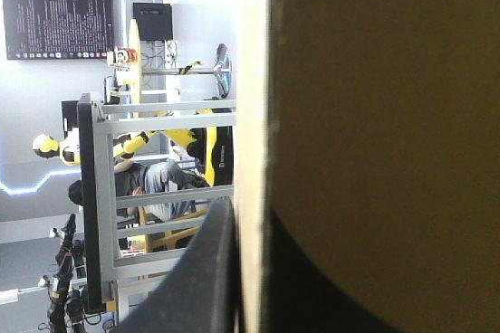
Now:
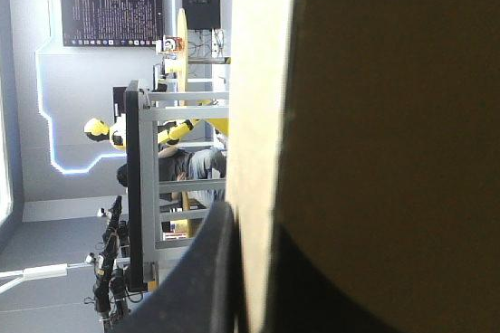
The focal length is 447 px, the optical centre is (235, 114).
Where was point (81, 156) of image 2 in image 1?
[29, 175]
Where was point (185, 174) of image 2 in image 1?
[141, 188]
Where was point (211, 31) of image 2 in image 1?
[164, 42]
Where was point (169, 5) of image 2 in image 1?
[120, 17]
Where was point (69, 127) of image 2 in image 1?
[15, 144]
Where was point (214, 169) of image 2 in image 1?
[171, 182]
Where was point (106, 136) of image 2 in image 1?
[56, 152]
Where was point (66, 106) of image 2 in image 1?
[11, 122]
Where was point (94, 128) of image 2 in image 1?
[43, 144]
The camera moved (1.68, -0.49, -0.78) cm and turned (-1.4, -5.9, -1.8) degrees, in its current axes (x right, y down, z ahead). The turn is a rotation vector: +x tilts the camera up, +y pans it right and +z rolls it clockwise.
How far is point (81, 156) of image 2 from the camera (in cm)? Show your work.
Match in image 1: (29, 175)
Lens distortion: small
Corrected for the turn = (29, 175) rotated by (1.4, 5.9, 1.8) degrees = (81, 156)
Disparity in x = 81 - 81 = 0 px, too small to triangulate
Estimated depth ~ 584.2 cm
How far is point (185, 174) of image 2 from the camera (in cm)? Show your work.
Match in image 1: (141, 188)
Lens distortion: small
Corrected for the turn = (141, 188) rotated by (1.4, 5.9, 1.8) degrees = (186, 173)
Disparity in x = 186 - 185 = 1 px, too small to triangulate
Estimated depth ~ 397.0 cm
